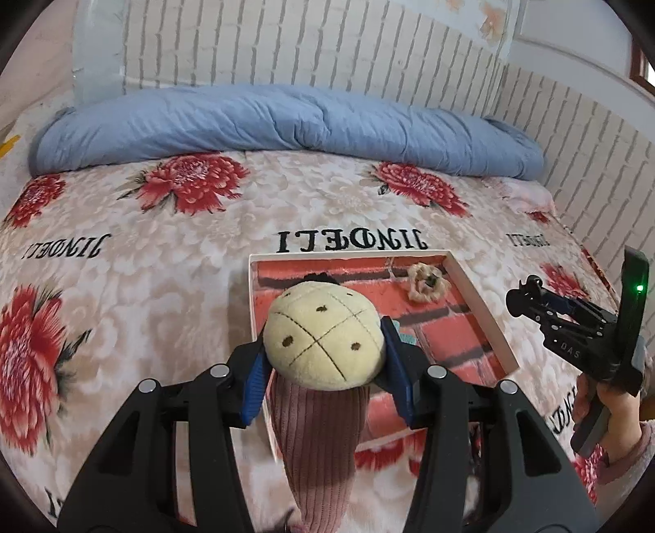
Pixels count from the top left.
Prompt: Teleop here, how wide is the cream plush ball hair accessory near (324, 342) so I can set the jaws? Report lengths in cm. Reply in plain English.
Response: The width across the cream plush ball hair accessory near (324, 342) works out to 4.7 cm.

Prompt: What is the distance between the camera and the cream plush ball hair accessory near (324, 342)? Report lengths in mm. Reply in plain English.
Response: The cream plush ball hair accessory near (324, 342) sits 85 mm from the camera.

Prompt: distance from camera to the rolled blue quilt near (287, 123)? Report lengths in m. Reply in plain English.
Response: From the viewpoint of this photo, the rolled blue quilt near (287, 123) is 0.574 m away.

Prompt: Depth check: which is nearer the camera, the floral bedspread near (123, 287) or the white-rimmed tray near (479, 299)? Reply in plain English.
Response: Looking at the floral bedspread near (123, 287) and the white-rimmed tray near (479, 299), the camera sits closer to the floral bedspread.

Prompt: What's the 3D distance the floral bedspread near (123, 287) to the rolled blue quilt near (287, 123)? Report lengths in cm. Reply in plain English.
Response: The vector from the floral bedspread near (123, 287) to the rolled blue quilt near (287, 123) has a length of 52.8 cm.

